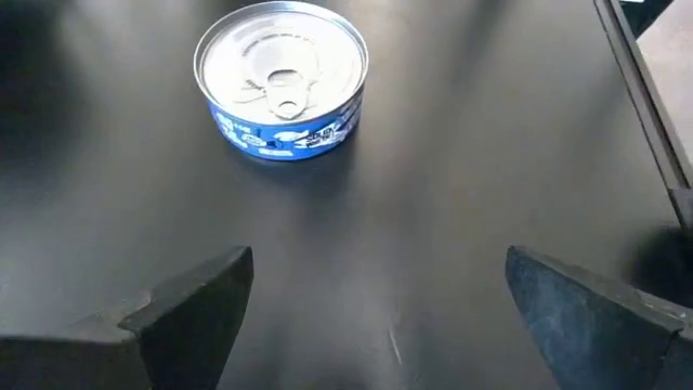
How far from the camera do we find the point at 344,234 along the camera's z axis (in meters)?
0.17

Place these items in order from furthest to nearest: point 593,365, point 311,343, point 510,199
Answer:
point 510,199, point 311,343, point 593,365

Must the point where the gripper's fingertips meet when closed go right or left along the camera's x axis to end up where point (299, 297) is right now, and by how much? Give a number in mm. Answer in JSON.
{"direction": "left", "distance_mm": 32}

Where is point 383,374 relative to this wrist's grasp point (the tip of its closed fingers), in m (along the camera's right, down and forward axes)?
(0.004, 0.052, 0.031)

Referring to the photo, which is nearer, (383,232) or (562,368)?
(562,368)

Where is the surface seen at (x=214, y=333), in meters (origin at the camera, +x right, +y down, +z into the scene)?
(-0.031, 0.031, 0.081)

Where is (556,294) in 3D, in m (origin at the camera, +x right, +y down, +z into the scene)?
(0.050, 0.023, 0.084)

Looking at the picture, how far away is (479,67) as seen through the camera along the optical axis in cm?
22.4

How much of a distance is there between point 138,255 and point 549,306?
16.1cm

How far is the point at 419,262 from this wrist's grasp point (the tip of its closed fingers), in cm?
5.9

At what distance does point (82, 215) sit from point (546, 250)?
22.2 centimetres

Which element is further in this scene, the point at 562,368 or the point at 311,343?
the point at 311,343

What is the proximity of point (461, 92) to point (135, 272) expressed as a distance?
198mm

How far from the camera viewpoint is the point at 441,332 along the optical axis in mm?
149

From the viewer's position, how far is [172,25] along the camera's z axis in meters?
0.23

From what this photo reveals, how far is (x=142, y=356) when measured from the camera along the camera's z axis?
0.06 metres

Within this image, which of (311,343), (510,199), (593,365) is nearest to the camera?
(593,365)

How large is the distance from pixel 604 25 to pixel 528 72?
8.5 centimetres

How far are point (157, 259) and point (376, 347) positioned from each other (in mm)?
104

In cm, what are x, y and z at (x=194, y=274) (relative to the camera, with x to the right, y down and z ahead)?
(-3.7, 1.8, 8.2)

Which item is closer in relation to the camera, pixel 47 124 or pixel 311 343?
pixel 311 343

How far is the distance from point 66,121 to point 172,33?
83 millimetres

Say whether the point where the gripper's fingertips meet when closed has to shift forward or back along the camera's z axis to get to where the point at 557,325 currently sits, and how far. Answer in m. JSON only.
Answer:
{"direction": "back", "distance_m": 0.026}

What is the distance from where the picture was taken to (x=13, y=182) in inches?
6.66

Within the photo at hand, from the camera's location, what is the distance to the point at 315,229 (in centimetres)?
16.7

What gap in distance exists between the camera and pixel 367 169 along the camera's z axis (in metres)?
0.18

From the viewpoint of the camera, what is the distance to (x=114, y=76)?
0.665 feet
